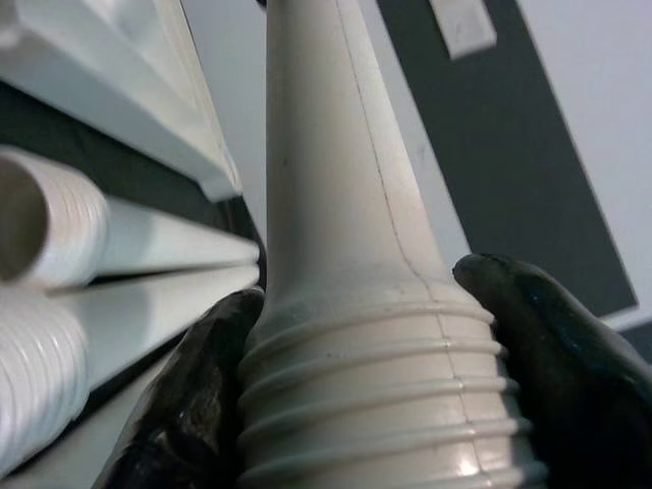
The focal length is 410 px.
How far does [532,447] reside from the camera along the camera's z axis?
60mm

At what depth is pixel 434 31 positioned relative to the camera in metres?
0.64

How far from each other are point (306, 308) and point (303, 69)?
5.6 centimetres

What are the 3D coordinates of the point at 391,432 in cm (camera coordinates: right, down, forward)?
(0.8, 2.5, 5.4)

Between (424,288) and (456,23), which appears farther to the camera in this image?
(456,23)

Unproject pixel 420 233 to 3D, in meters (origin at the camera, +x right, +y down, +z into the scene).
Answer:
(0.017, -0.001, 0.073)

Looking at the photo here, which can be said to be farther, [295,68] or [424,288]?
[295,68]

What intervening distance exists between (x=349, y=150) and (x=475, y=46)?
0.70 m

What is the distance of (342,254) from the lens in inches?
2.57

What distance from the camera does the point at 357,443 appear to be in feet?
0.17

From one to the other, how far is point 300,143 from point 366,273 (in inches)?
1.16

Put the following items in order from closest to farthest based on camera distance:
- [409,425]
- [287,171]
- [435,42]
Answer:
[409,425]
[287,171]
[435,42]

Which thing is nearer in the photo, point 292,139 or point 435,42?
point 292,139

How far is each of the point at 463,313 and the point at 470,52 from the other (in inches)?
27.52

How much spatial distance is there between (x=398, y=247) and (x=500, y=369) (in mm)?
25

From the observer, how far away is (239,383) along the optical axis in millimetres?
68

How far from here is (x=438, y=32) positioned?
64.6cm

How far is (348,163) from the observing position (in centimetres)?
7.3

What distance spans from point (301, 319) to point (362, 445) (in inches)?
0.77

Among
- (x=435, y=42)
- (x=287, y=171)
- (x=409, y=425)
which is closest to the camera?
(x=409, y=425)

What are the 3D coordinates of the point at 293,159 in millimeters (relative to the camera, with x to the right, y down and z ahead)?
(-6, -15, 76)

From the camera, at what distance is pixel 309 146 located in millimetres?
77

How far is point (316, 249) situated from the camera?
0.217ft
